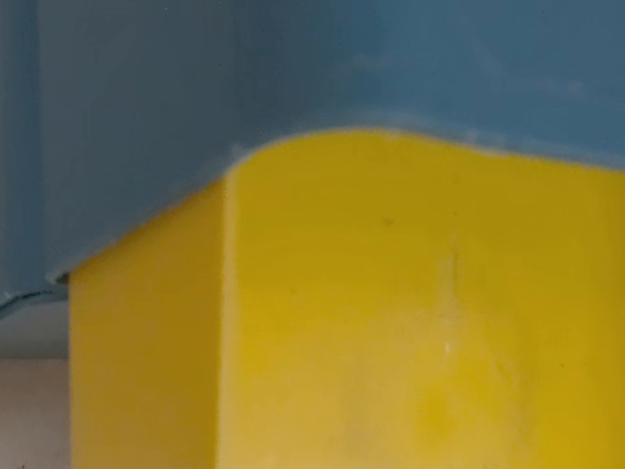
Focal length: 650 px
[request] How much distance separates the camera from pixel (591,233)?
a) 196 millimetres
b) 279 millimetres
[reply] a)
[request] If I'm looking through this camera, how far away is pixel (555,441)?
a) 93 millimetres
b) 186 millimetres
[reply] b)
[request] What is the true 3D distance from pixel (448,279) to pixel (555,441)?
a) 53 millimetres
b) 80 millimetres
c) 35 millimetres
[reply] a)
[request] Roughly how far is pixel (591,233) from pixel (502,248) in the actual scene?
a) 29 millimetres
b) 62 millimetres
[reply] a)
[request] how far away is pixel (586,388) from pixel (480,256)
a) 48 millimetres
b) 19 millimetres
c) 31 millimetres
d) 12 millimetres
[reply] a)
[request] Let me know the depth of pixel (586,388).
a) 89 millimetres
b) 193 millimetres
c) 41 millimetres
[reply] b)
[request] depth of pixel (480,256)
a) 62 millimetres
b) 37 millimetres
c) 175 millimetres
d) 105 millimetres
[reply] c)
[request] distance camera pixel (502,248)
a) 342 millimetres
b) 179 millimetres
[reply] b)
